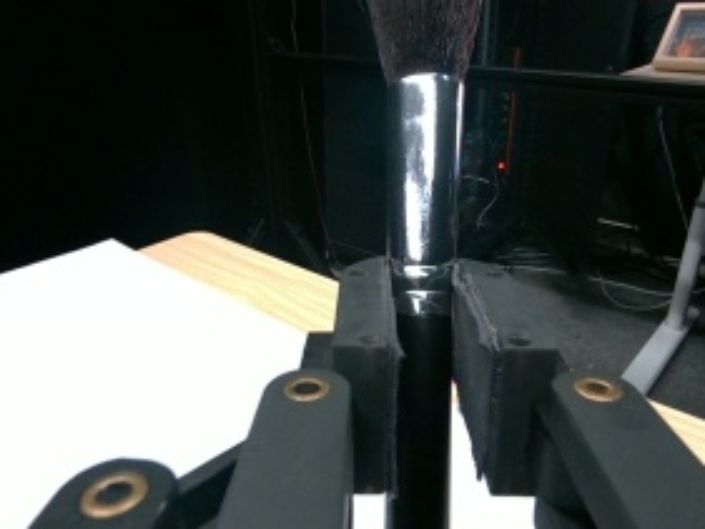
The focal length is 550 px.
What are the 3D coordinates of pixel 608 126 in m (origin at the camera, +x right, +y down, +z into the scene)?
(0.799, -0.430, 1.666)

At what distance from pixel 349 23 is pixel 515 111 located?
0.737 m

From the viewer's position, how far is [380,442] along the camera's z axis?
0.247 ft

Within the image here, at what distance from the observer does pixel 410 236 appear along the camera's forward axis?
88 millimetres

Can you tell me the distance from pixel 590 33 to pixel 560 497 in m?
1.672

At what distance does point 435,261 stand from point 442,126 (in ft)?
0.070

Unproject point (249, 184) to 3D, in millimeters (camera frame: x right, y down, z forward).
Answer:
(-296, -233, 1603)

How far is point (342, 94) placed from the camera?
56.63 inches

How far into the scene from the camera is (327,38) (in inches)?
54.76

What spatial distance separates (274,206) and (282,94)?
1.008ft

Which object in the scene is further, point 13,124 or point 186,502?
point 13,124

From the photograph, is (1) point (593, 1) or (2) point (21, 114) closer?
(2) point (21, 114)

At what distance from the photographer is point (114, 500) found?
56mm

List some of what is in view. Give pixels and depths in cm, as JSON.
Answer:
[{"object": "makeup brush", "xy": [422, 161], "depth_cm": 8.6}]

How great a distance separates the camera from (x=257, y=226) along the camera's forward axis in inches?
63.99

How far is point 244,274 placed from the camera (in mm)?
537

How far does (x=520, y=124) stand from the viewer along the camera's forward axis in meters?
1.861

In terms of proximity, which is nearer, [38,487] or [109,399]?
[38,487]
